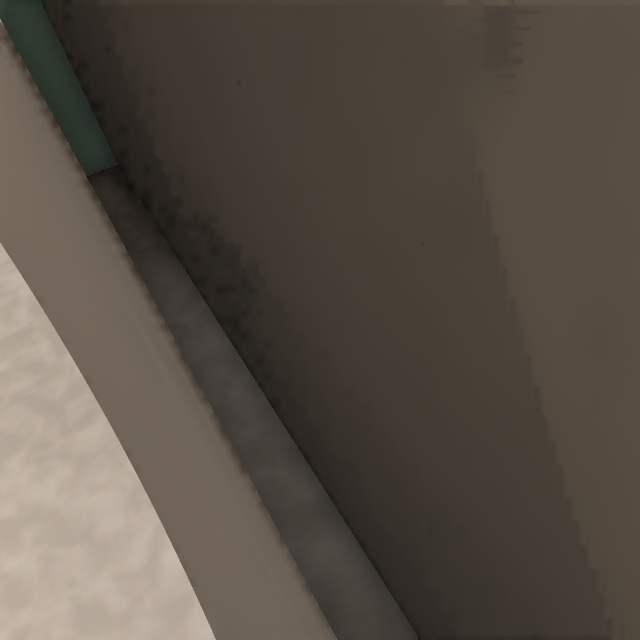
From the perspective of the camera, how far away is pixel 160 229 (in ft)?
3.210

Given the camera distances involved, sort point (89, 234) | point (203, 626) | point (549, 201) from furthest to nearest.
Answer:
point (203, 626), point (549, 201), point (89, 234)

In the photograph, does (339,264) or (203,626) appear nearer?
(339,264)

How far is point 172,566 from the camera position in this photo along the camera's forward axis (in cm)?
60.0

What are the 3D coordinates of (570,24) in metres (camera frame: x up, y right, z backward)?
(0.047, 0.040, -0.075)

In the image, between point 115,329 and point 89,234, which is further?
point 89,234

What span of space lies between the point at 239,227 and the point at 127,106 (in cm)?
32.0

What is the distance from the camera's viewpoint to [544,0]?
76mm

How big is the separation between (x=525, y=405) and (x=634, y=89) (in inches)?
3.48

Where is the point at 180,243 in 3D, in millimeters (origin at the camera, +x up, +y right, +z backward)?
(125, -228, -760)

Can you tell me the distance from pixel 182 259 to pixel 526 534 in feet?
2.595

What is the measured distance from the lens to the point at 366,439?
0.313 meters

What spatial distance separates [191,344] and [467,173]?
0.753m

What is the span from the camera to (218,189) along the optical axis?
34.3 centimetres

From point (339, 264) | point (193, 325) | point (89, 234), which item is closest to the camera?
point (89, 234)

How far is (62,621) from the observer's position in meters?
0.572

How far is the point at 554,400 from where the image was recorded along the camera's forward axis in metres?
0.123

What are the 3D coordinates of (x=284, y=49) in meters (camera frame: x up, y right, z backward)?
(0.092, -0.012, -0.159)

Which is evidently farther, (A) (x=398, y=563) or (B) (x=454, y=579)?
(A) (x=398, y=563)

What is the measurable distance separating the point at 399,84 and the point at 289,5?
5.5 centimetres

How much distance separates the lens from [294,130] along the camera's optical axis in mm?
183

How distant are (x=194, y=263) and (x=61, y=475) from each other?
368mm

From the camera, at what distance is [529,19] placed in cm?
8.0
